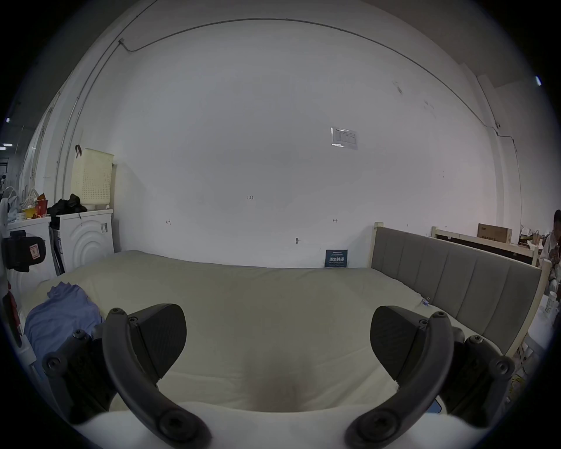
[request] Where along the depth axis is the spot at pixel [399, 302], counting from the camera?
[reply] 568 mm.
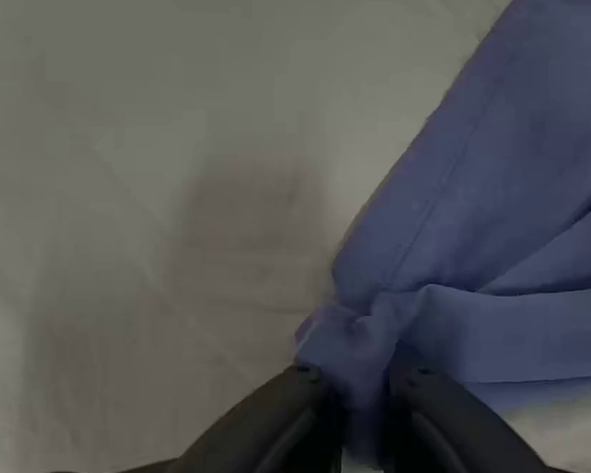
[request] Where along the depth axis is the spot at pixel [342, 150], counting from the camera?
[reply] 143 mm.
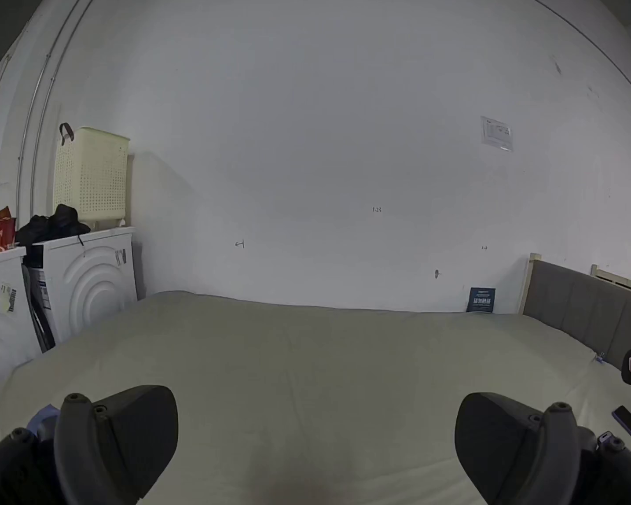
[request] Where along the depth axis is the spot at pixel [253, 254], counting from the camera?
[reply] 1180 mm.
